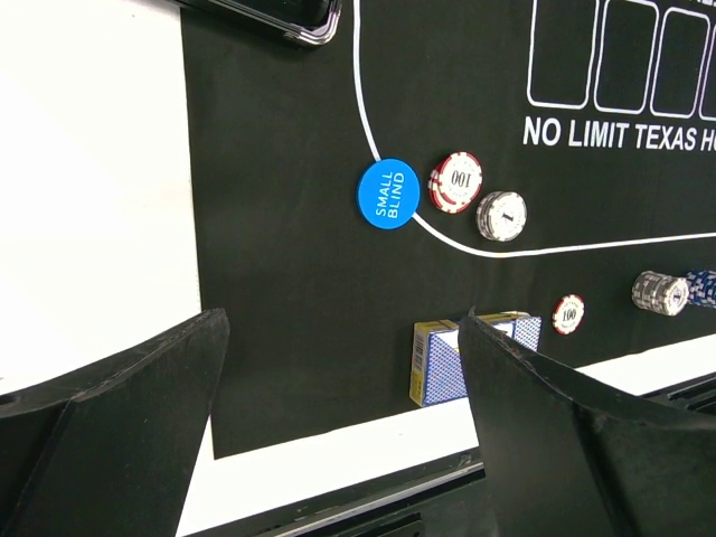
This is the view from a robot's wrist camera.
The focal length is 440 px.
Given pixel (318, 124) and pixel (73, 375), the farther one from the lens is pixel (318, 124).
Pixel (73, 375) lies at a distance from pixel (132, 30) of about 22.0 centimetres.
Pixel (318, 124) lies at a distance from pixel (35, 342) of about 21.4 centimetres.
